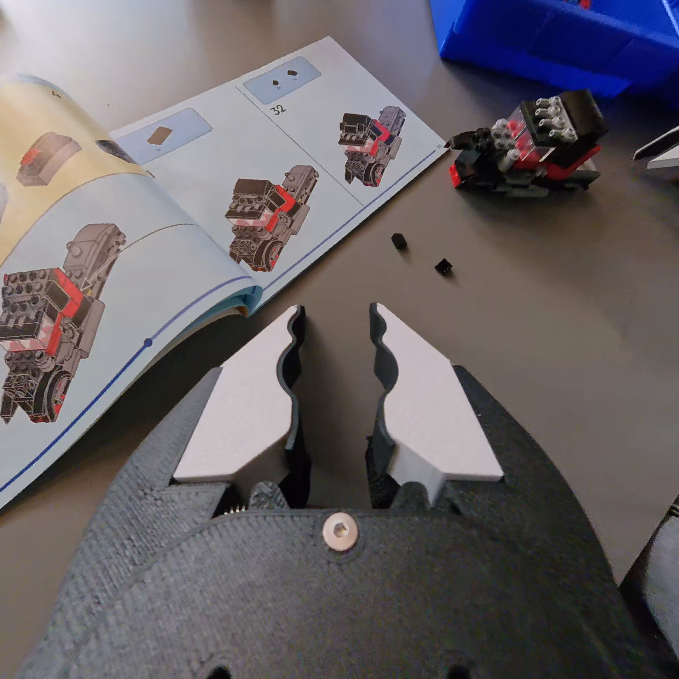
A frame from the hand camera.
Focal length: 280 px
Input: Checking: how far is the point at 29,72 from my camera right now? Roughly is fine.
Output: 16 centimetres
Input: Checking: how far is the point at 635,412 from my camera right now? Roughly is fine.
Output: 18 centimetres
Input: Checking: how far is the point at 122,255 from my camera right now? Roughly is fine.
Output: 11 centimetres
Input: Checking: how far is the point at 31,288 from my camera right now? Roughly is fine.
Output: 11 centimetres
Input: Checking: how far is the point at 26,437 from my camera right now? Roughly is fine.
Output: 11 centimetres
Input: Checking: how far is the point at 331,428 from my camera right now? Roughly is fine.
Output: 14 centimetres
